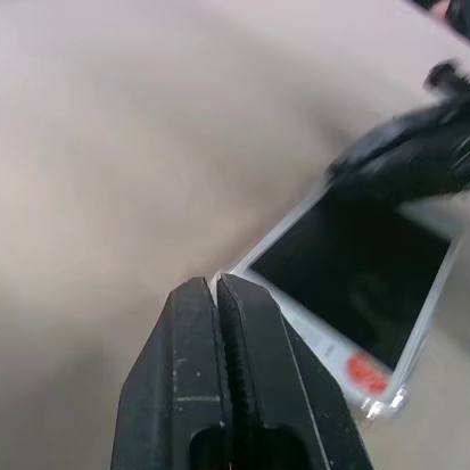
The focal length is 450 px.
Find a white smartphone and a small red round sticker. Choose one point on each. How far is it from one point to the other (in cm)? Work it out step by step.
White smartphone: pixel (380, 302), depth ~ 14.7 cm
Small red round sticker: pixel (362, 372), depth ~ 12.5 cm
Gap across the image ~ 2.4 cm
Depth gap = 14.7 - 12.5 = 2.2 cm
Distance = sqrt(gap across the image**2 + depth gap**2) = sqrt(2.4**2 + 2.2**2) = 3.3 cm
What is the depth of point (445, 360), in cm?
14.5
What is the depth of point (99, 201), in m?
0.136
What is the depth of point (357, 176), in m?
0.176
